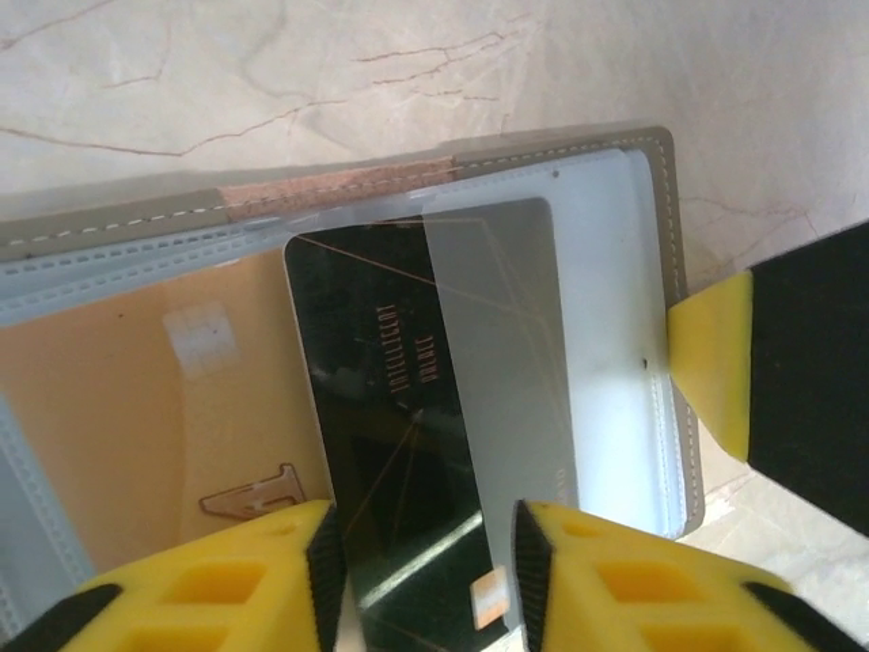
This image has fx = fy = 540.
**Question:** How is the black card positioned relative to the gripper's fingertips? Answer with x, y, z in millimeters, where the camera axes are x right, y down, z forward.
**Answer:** (-8, -14, 2)

